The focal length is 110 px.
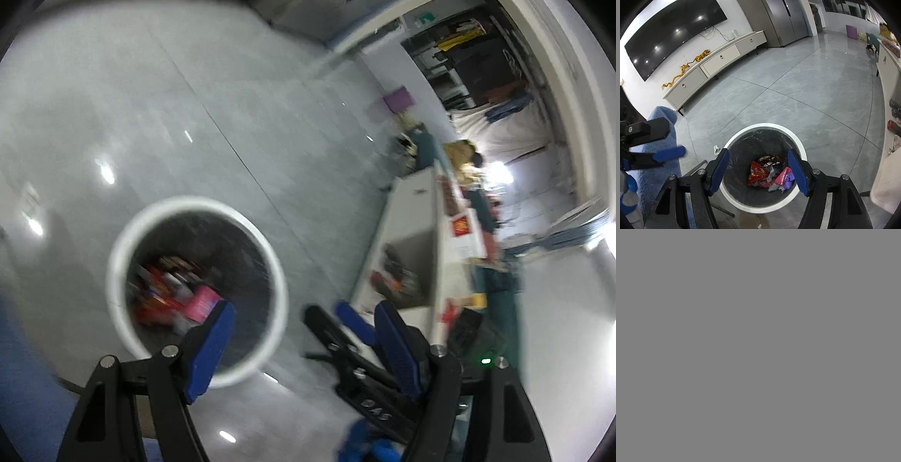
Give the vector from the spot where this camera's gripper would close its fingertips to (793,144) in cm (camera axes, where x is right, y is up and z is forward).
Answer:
(9.1, -2.3, 14.1)

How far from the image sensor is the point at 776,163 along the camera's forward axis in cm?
38.8

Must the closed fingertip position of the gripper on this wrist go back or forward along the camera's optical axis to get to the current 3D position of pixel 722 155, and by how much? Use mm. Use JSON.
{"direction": "back", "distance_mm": 26}

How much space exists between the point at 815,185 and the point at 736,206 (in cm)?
23.3

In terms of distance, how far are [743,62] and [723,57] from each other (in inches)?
14.03

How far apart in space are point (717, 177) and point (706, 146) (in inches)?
30.56

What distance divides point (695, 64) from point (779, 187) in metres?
1.576

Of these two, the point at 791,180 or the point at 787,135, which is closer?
the point at 787,135

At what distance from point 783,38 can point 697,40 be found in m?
1.347

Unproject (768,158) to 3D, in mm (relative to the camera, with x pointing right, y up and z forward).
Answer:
(39, -140, 402)

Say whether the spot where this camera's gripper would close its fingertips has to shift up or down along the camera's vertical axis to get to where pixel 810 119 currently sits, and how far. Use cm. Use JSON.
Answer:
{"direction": "up", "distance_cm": 5.0}

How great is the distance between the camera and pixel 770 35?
135.2 centimetres

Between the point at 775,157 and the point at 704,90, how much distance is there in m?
1.454

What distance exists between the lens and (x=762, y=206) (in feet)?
0.661

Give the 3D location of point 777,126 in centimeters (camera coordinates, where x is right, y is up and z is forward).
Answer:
(5.2, -1.0, 30.6)

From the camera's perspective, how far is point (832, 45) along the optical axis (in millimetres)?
1079

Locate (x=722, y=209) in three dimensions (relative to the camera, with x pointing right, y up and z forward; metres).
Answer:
(-0.182, -0.437, 0.386)

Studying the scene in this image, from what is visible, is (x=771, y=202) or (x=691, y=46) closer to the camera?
(x=771, y=202)

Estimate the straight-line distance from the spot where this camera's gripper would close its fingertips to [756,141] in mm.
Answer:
231

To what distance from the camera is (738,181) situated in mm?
322

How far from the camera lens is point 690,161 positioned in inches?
28.09

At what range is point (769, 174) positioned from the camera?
366mm

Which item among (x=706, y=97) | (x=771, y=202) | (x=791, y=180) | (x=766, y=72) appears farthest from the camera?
(x=706, y=97)

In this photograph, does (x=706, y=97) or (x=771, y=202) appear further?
(x=706, y=97)

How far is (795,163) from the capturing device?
92 mm

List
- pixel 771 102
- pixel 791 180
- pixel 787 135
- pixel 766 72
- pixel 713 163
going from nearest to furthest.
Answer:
1. pixel 713 163
2. pixel 787 135
3. pixel 791 180
4. pixel 771 102
5. pixel 766 72

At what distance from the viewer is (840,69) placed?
72.2cm
